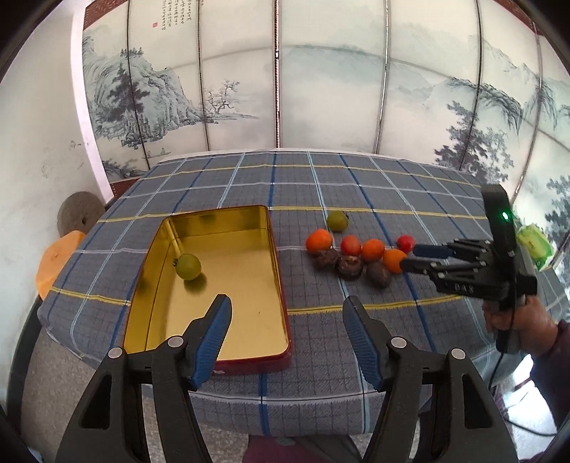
Camera distance of the point at (274, 252) in millimetres? No need to be exact. Write numbers in words.
Two hundred sixty-six millimetres.
whats closer to the camera the point at (416, 244) or the point at (333, 367)
The point at (333, 367).
For my depth test, please say which of the point at (240, 129) and the point at (349, 312) is the farther object.
The point at (240, 129).
Hey, which is nearer the camera, the point at (290, 245) or the point at (253, 108)?
The point at (290, 245).
Estimate the true distance between the point at (290, 245) and the point at (349, 312). (in millimetres) No need to be exact. Write numbers in words.
Two hundred forty-one millimetres.
